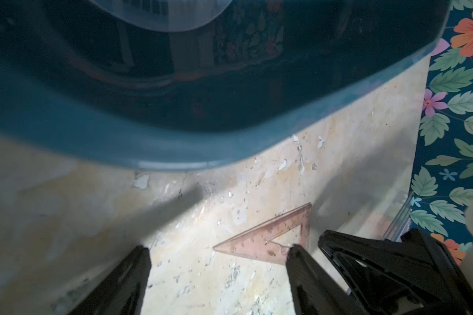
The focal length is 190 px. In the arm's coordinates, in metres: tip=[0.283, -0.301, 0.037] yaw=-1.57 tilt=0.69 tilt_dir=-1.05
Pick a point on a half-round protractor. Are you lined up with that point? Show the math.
Half-round protractor: at (170, 15)
Where the gripper would land if lowered vertically: (197, 229)
Error right in the image ≈ -0.016 m
Error up in the image ≈ 0.106 m
Image right, in the arm's axes = (cos(yaw), sin(yaw)) = (cos(-1.57), sin(-1.57)) = (0.001, -1.000)
Image up, in the arm's axes = (-sin(yaw), cos(yaw)) = (1.000, 0.001)
Move = error right × image right + error up × image up = -0.016 × (0.001, -1.000) + 0.106 × (1.000, 0.001) = (0.106, 0.016) m
New position = tip + move = (0.283, -0.301) + (0.106, 0.016) = (0.389, -0.285) m
Length of the move = √(0.106² + 0.016²) = 0.107 m
Lined up (within 0.02 m)? 0.107 ≥ 0.02, so no
